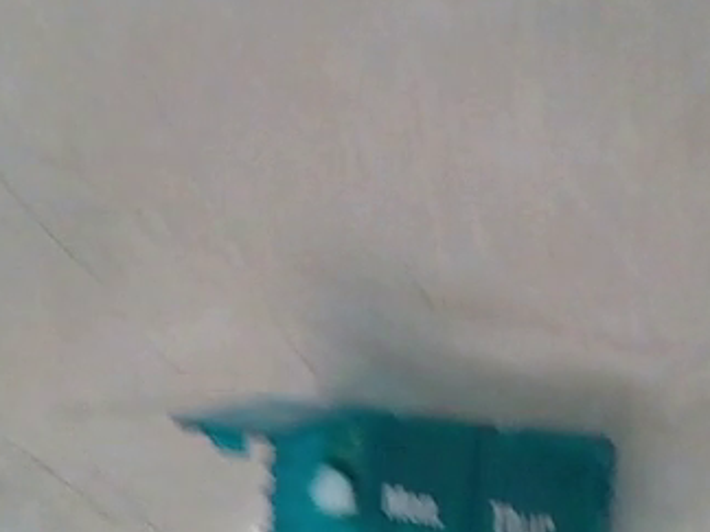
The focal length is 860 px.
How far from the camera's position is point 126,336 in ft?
0.894

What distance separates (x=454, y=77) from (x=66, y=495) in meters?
0.182

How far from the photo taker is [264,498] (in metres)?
0.247

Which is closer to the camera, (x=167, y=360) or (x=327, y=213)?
(x=327, y=213)

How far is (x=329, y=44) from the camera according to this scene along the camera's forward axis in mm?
242

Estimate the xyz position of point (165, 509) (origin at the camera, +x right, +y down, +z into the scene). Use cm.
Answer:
(-5.8, 7.5, 26.3)

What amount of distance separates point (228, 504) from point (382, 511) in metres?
0.070

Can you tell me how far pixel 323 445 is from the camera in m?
0.206

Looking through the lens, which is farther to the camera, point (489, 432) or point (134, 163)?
point (134, 163)

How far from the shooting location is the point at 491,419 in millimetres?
216

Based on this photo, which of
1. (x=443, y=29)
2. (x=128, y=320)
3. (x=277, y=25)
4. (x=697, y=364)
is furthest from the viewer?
(x=128, y=320)

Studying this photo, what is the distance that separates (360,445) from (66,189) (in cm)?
14.3

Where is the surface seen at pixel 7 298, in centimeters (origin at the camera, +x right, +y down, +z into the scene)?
(-11.8, 1.2, 29.8)

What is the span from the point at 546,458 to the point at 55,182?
186 millimetres

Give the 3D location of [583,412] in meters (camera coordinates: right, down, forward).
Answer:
(0.056, 0.036, 0.205)

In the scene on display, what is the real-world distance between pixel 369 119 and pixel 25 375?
149 mm

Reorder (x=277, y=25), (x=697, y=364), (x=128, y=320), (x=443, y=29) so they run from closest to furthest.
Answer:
(x=697, y=364) < (x=443, y=29) < (x=277, y=25) < (x=128, y=320)

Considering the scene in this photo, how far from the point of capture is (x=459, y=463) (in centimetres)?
19.5

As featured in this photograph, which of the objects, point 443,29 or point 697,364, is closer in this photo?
point 697,364

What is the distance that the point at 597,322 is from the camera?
0.205 m

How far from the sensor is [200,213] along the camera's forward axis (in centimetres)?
26.1

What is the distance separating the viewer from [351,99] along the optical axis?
23.8 centimetres

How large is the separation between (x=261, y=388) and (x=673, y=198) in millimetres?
124
